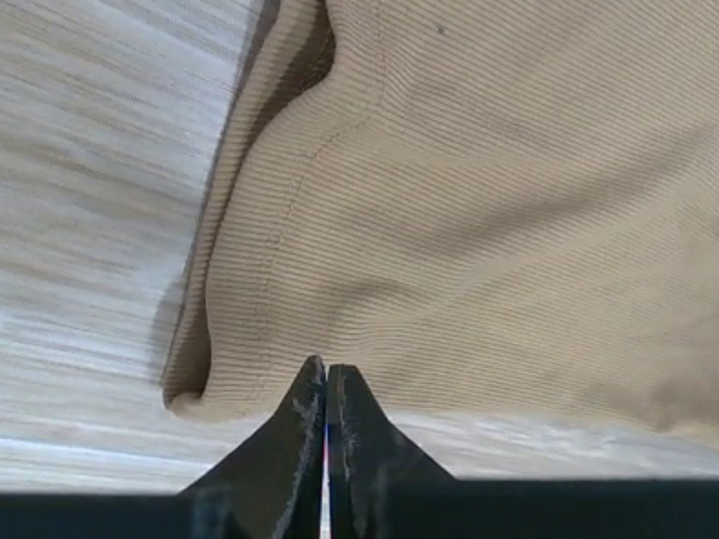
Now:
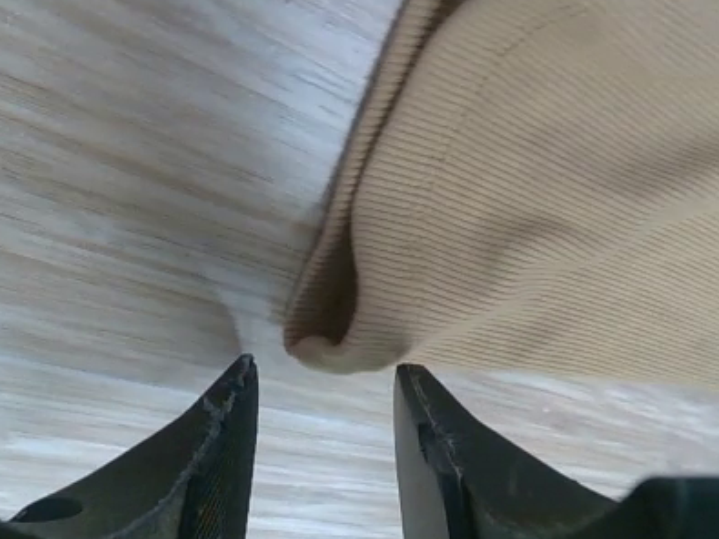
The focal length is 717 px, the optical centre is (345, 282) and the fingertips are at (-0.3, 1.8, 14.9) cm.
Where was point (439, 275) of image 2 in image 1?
[285, 335]
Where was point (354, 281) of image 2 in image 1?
[209, 346]
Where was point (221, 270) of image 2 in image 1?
[102, 344]
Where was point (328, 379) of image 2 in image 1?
[207, 428]
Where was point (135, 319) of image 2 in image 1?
[32, 390]
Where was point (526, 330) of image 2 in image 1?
[380, 374]
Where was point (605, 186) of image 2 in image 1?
[421, 251]
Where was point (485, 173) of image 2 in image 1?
[315, 249]
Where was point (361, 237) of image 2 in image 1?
[213, 309]
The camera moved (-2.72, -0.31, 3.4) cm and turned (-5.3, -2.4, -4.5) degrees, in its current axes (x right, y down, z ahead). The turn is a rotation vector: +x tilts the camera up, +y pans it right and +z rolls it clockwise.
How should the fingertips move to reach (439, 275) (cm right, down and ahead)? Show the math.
Same point in image 1: (285, 335)
Lens distortion: small
With the camera's turn undone = (285, 335) rotated by (5.3, 2.4, 4.5) degrees = (314, 265)
Parallax in x = 314 - 439 = -125 px
Pixels from centre = 314 - 345 = -31 px
Depth = (focal length * move right - pixels from centre * move ahead) / parallax = (717 * (-2.72) - (-31) * 3.4) / (-125) = (-1950.24 - (-105.4)) / (-125) = -1844.84 / (-125) = 14.8 cm
Right of the camera = (x - centre x) * depth / focal length = (439 - 345) * 14.8 / 717 = 1.9 cm
Down from the camera = (y - centre y) * depth / focal length = (275 - 282) * 14.8 / 717 = -0.1 cm
From the fingertips = (right, down, depth) - fingertips = (1.9, -0.1, 14.8) - (-0.3, 1.8, 14.9) = (2.2, -1.9, -0.1) cm
Between the fingers? maybe
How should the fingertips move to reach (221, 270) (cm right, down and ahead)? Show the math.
Same point in image 1: (102, 344)
Lens distortion: small
With the camera's turn undone = (102, 344) rotated by (5.3, 2.4, 4.5) degrees = (134, 259)
Parallax in x = 134 - 221 = -87 px
Pixels from centre = 134 - 345 = -211 px
Depth = (focal length * move right - pixels from centre * move ahead) / parallax = (717 * (-2.72) - (-211) * 3.4) / (-87) = (-1950.24 - (-717.4)) / (-87) = -1232.84 / (-87) = 14.2 cm
Right of the camera = (x - centre x) * depth / focal length = (221 - 345) * 14.2 / 717 = -2.5 cm
Down from the camera = (y - centre y) * depth / focal length = (270 - 282) * 14.2 / 717 = -0.2 cm
From the fingertips = (right, down, depth) - fingertips = (-2.5, -0.2, 14.2) - (-0.3, 1.8, 14.9) = (-2.2, -2.0, -0.7) cm
Between the fingers? no
